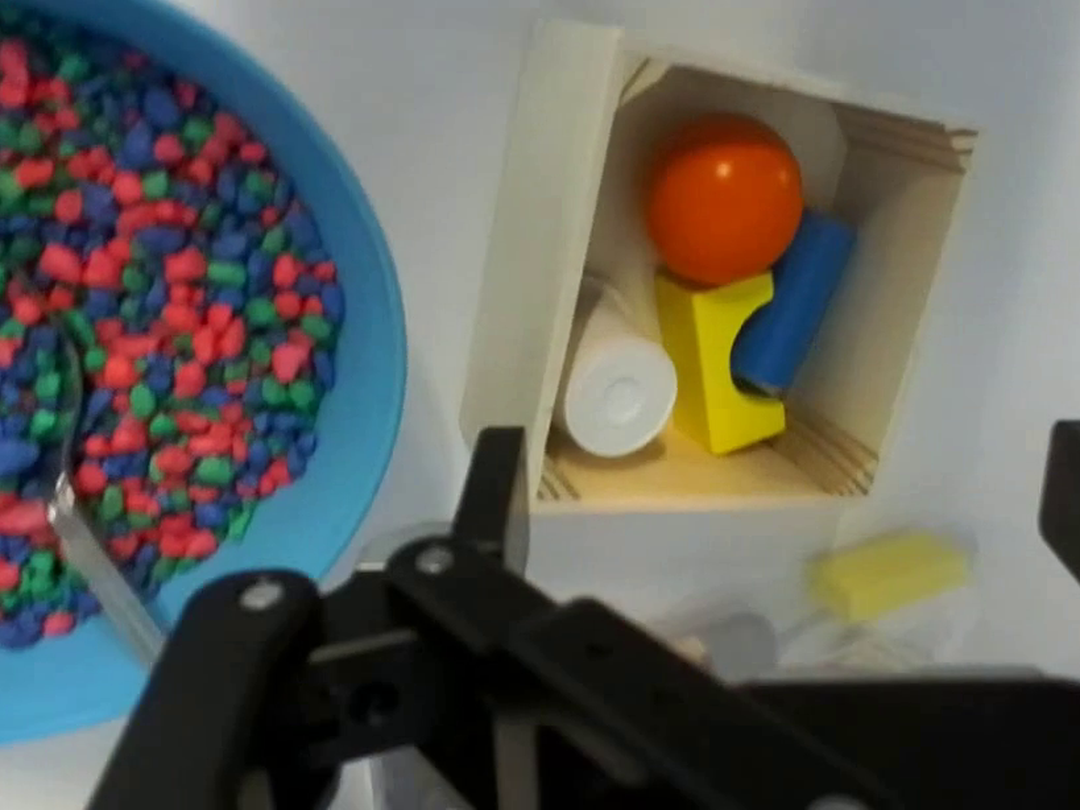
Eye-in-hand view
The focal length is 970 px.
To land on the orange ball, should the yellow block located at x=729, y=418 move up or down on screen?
up
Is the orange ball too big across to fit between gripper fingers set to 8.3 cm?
nope
